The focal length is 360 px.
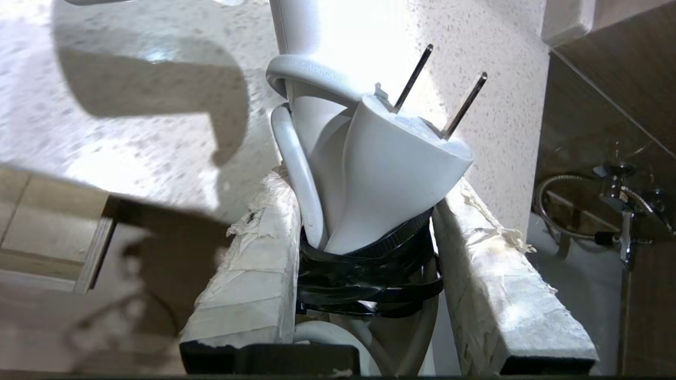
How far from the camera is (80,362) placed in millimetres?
639

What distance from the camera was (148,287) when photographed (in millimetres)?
704

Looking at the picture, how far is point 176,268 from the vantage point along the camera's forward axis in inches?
28.82

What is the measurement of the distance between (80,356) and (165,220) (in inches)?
11.12

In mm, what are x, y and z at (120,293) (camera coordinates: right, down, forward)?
(-417, 198, 679)

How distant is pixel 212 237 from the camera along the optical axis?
2.546 feet

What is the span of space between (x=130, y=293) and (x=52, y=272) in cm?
13.4

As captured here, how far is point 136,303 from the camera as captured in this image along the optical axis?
692 mm

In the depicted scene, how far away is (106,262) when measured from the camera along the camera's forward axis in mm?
673

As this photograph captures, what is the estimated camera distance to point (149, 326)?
70.1cm

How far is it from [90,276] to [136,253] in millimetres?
116

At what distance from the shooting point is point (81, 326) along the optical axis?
0.650 meters

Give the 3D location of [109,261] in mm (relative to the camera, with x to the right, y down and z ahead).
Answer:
(-435, 137, 675)

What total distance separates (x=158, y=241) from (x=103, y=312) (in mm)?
158

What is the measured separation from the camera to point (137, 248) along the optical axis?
703mm

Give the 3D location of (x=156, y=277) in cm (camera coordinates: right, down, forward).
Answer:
(-36.4, 17.6, 71.3)
